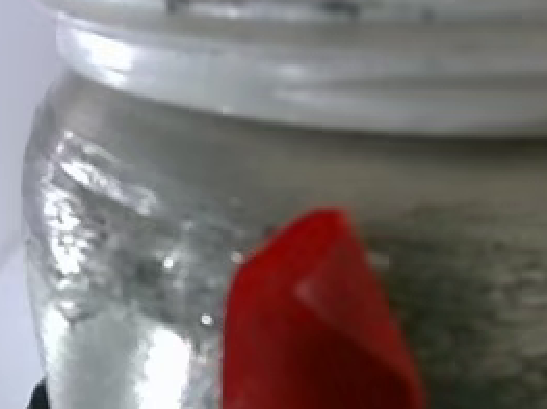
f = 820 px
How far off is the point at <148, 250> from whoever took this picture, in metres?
0.06 m
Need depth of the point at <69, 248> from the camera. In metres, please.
0.06 m
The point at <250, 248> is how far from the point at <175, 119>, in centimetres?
1 cm
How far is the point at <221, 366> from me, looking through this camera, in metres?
0.05 m
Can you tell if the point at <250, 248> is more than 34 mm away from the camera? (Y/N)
Y
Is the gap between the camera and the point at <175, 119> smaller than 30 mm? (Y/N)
N
